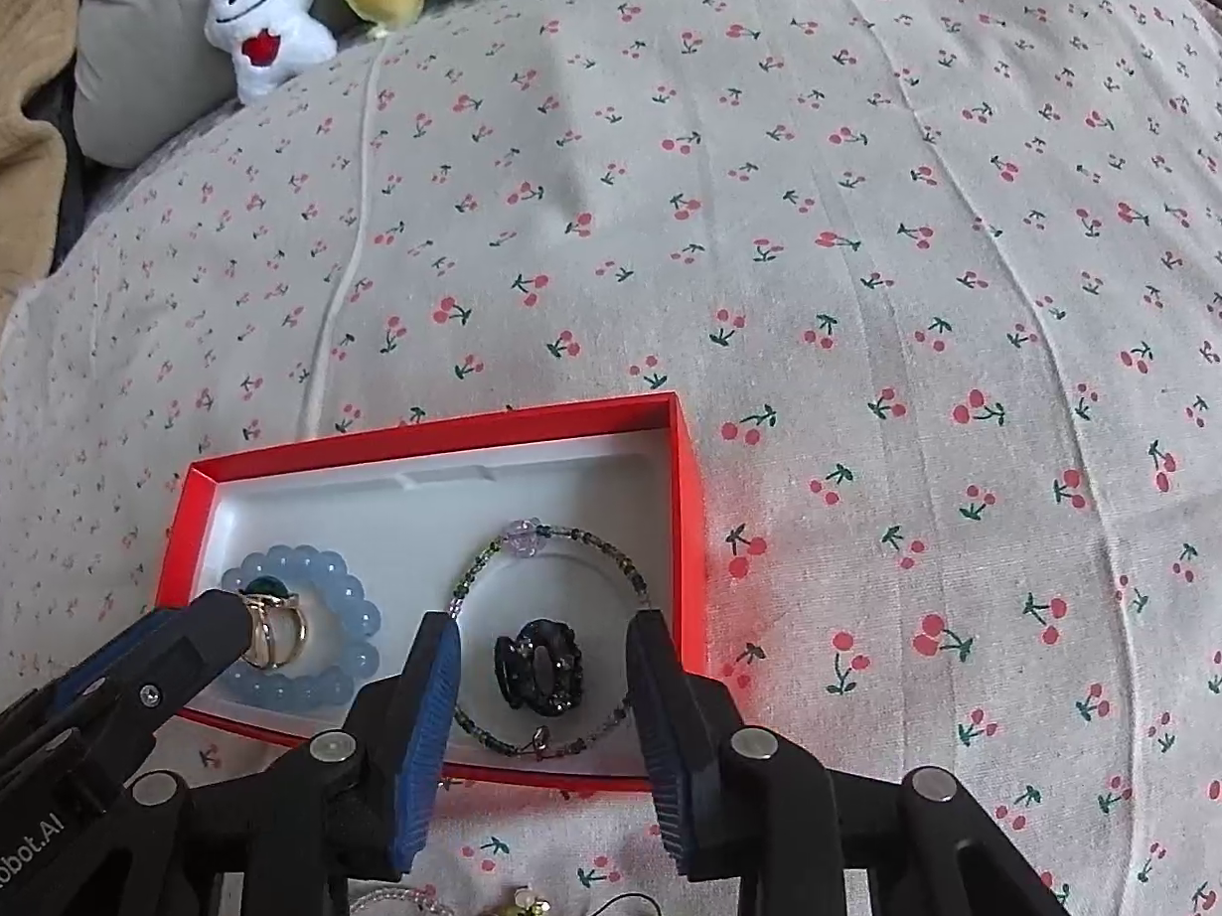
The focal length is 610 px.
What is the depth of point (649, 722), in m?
0.09
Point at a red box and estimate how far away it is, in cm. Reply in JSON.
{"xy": [627, 415], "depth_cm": 15.5}
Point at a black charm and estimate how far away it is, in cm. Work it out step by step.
Location: (539, 671)
Edges: (497, 679), (581, 660)
Size in the image = sqrt((581 - 497)**2 + (679 - 660)**2) = 86 px
True size ~ 2.1 cm
Depth = focal length * true size / size in the image = 610 * 2.1 / 86 = 14.9 cm
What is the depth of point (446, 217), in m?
0.29
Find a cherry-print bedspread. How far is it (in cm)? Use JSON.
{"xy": [981, 244], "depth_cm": 18.3}
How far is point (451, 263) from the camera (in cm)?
26.3
